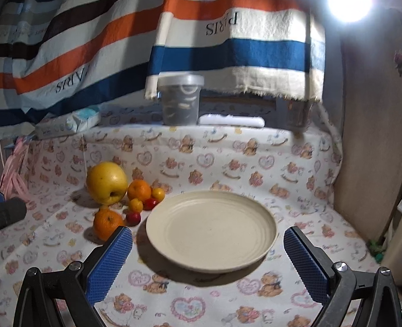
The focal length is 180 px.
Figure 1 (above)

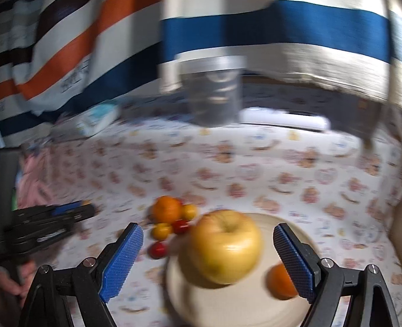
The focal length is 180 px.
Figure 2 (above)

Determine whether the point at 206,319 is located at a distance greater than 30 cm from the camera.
no
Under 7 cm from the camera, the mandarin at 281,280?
no
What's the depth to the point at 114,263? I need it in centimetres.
7.1 cm
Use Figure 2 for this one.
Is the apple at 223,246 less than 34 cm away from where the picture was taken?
yes
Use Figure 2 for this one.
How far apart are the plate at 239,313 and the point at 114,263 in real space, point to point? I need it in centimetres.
17.0 cm
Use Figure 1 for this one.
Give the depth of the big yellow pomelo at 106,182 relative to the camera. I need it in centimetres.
30.5 cm
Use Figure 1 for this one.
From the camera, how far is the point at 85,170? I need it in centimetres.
39.7 cm
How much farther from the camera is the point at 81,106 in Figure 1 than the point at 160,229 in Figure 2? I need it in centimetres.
12.9 cm
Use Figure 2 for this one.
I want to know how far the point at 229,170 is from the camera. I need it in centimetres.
28.8 cm
